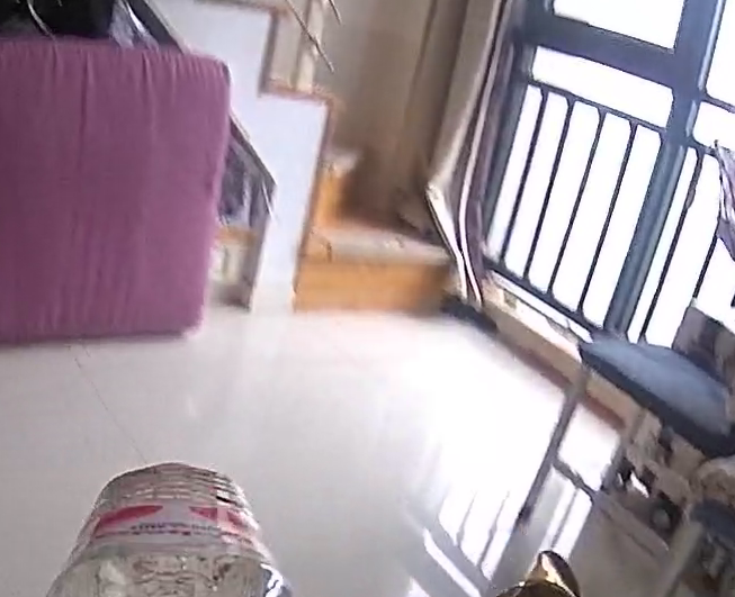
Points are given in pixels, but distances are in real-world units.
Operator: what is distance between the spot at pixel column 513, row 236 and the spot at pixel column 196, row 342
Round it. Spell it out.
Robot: one hundred thirty-three centimetres
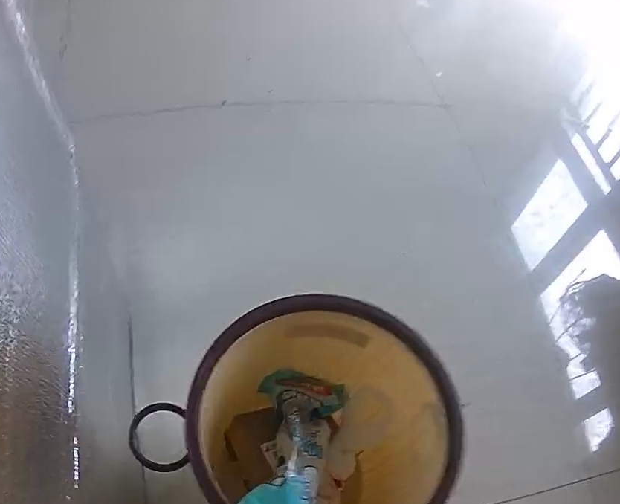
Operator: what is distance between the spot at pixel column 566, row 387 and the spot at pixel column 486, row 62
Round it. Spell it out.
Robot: eighty-eight centimetres
